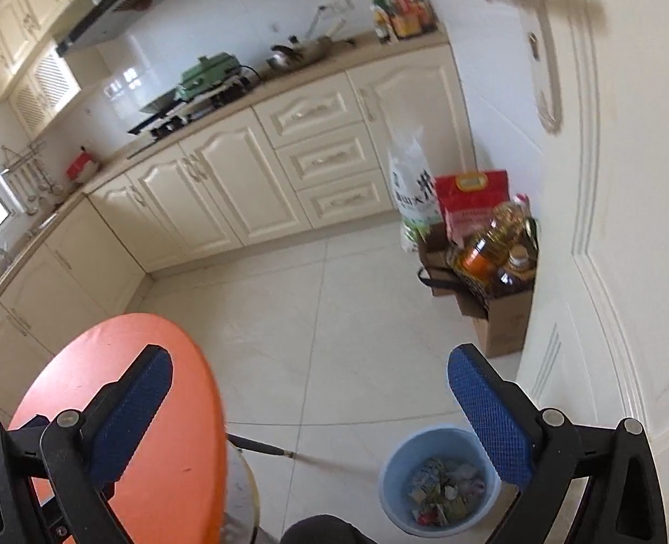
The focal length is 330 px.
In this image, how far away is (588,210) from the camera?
27.2 cm

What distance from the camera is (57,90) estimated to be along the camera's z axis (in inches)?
52.64

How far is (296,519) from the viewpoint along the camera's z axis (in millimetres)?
792

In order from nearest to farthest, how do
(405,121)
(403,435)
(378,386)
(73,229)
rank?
(403,435) → (378,386) → (405,121) → (73,229)

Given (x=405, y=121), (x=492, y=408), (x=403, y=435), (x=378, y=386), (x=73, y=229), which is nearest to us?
(x=492, y=408)

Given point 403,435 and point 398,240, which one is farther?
point 398,240

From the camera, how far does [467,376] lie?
0.102 metres

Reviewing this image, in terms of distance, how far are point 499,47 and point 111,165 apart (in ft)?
7.017

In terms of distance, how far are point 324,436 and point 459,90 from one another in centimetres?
136.3

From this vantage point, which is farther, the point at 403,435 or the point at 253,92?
the point at 253,92

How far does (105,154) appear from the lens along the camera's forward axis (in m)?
2.031

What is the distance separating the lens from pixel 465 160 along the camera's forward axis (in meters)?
1.343

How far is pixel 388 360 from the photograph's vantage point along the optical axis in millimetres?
1114

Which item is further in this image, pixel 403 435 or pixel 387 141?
pixel 387 141

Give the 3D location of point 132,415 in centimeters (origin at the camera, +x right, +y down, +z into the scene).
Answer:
(-6.0, 4.5, 8.1)

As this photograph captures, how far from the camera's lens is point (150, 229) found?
69.25 inches

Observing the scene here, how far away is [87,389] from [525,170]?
1084mm

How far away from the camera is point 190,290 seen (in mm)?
1837

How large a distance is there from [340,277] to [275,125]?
722 mm

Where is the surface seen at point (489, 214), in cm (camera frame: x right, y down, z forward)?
(52.1, -18.2, 102.1)

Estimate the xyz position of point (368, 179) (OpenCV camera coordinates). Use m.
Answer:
(0.158, -0.414, 1.457)

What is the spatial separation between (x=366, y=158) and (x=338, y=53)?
528 mm

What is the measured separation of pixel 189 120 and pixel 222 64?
321 millimetres
